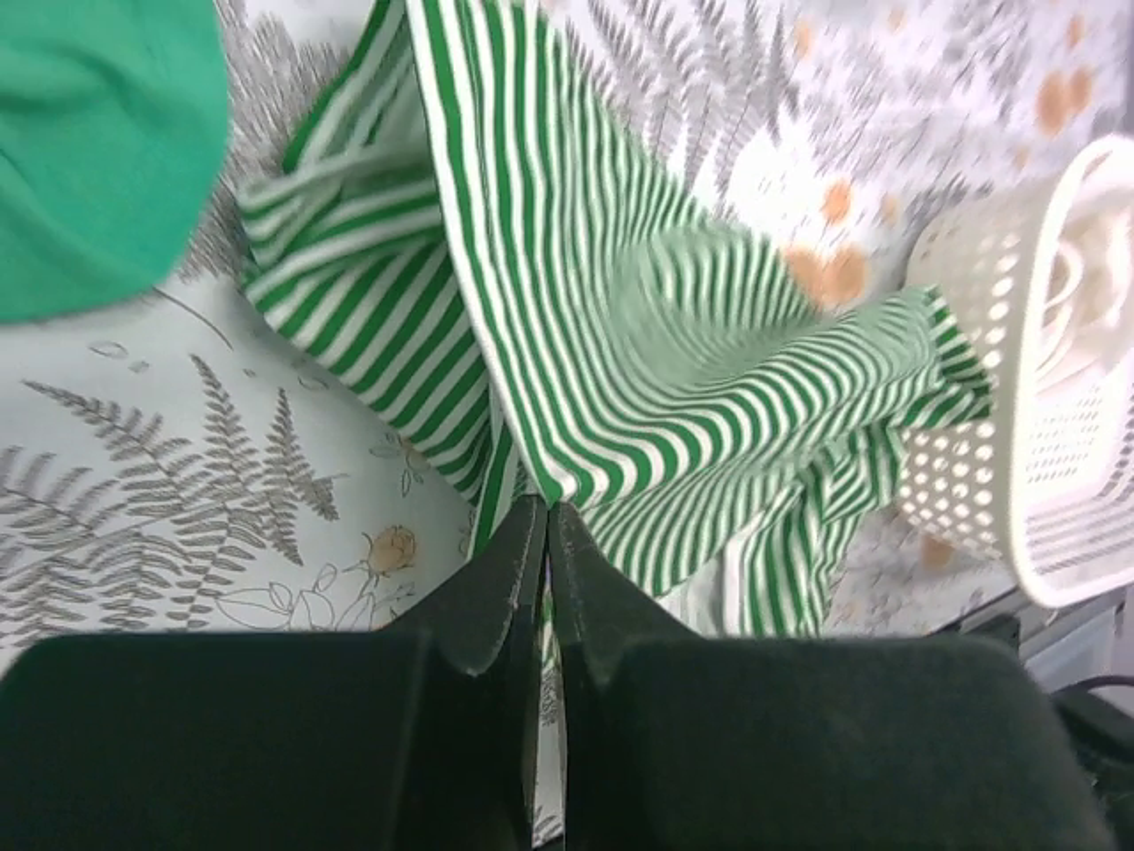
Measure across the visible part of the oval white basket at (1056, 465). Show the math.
True span: about 19.1 cm
Opposite edges: (1016, 188), (1016, 573)
Apparent span = 573 - 188 = 385 px
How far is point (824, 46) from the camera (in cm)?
34.3
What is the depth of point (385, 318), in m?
0.197
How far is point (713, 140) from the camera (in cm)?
31.4
